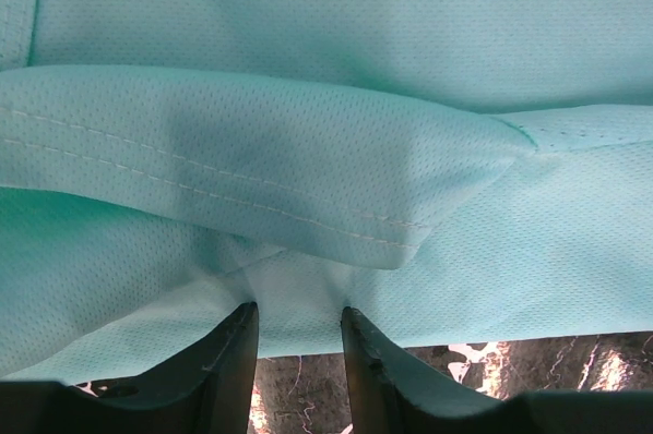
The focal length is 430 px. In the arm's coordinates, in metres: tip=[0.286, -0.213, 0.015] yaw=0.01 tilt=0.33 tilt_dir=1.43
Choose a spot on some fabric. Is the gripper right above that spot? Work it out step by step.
Fabric: pixel (202, 155)
Spot straight below the gripper: (299, 317)
Offset right in the image ≈ -0.024 m
Offset up in the image ≈ 0.063 m
Image right, in the arm's axes = (cos(yaw), sin(yaw)) = (cos(0.01), sin(0.01)) = (1.000, 0.010)
Image up, in the arm's axes = (-sin(yaw), cos(yaw)) = (-0.010, 1.000)
Move = offset right × image right + offset up × image up = -0.024 × (1.000, 0.010) + 0.063 × (-0.010, 1.000) = (-0.025, 0.063) m
New position = tip + move = (0.286, -0.213) + (-0.025, 0.063) = (0.261, -0.150) m
Length of the move = √((-0.025)² + 0.063²) = 0.068 m
Lined up (within 0.02 m)? 0.068 ≥ 0.02, so no
